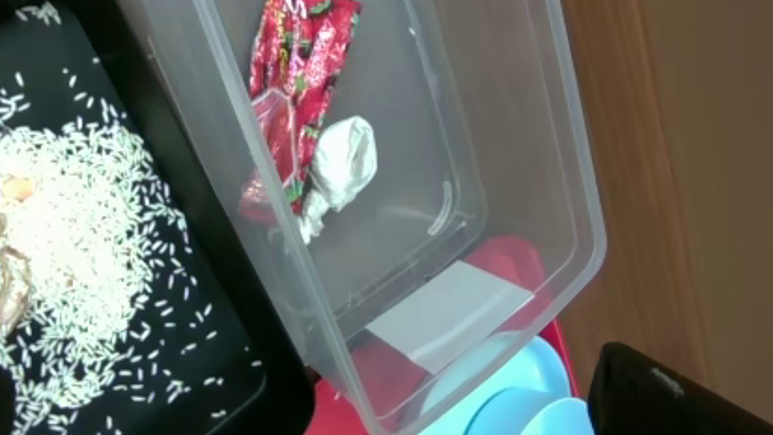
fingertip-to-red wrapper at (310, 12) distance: 26.5 centimeters
